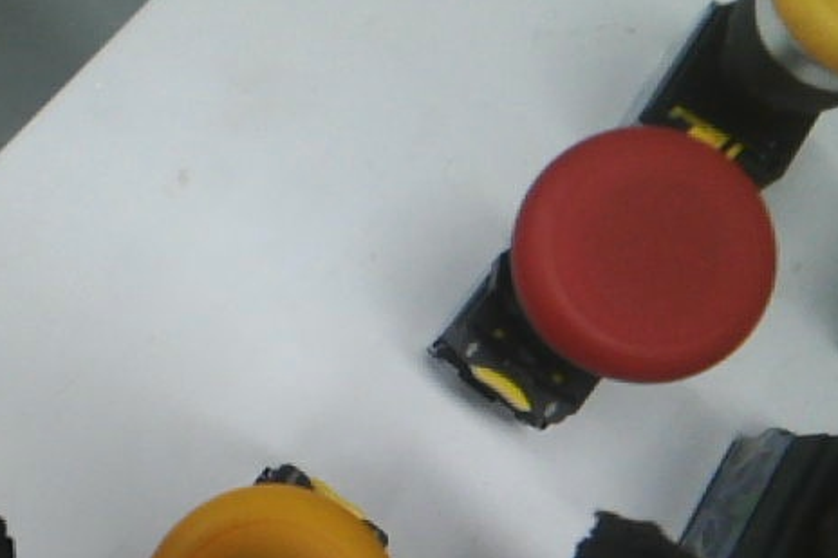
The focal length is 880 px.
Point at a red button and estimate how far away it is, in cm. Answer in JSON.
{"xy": [643, 235], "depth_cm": 13.1}
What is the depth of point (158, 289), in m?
0.205
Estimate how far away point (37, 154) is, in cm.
20.9
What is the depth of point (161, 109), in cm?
21.1
